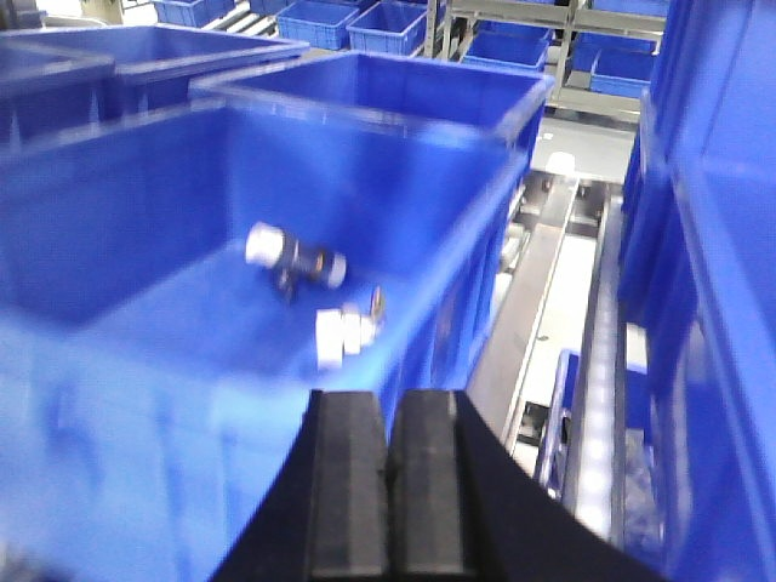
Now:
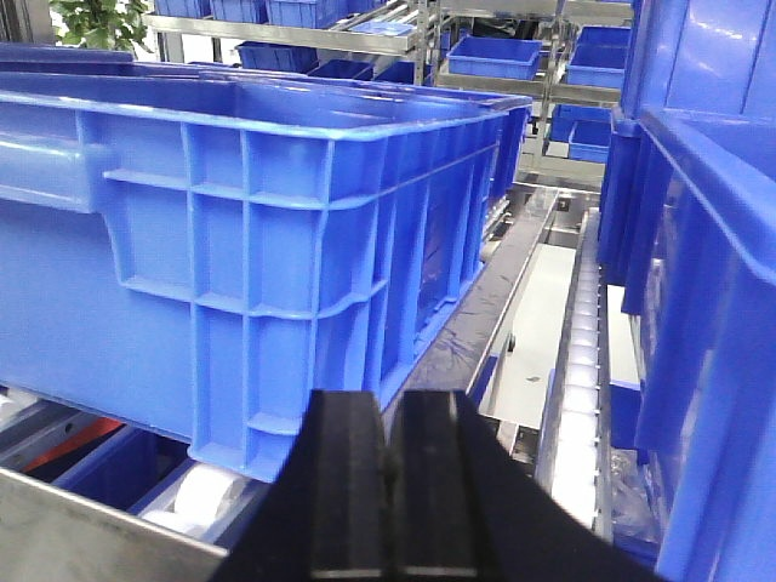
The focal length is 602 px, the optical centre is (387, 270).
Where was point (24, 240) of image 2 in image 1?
out of view
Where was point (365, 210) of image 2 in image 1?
hidden
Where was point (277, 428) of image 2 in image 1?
out of view
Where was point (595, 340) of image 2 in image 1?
[611, 423]
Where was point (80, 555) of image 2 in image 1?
out of view
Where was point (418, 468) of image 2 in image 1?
on the gripper
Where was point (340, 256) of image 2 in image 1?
hidden
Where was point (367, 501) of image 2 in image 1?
on the gripper
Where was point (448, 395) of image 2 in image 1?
on the gripper
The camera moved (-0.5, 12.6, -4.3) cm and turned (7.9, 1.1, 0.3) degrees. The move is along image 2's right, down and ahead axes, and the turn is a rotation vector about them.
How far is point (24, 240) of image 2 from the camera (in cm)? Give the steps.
Match in image 1: out of view, so can't triangulate
Estimated depth ≈ 29.1 cm
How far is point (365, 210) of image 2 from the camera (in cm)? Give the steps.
Match in image 1: hidden, so can't triangulate
Estimated depth ≈ 26.1 cm
